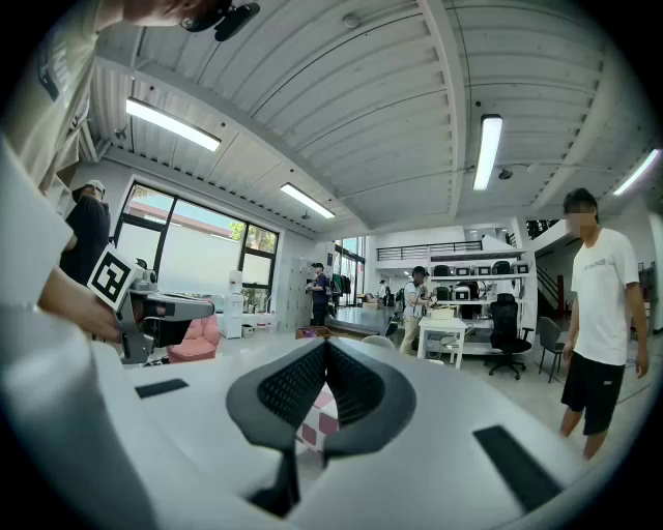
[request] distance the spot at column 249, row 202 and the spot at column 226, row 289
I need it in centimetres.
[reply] 204.2 centimetres
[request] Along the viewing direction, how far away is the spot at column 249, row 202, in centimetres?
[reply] 313.9 centimetres
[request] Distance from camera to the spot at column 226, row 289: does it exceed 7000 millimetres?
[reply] Nope
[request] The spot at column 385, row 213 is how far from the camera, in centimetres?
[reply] 336.6 centimetres
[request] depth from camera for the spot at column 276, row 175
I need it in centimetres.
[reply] 233.5 centimetres
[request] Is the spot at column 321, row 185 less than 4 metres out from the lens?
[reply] Yep
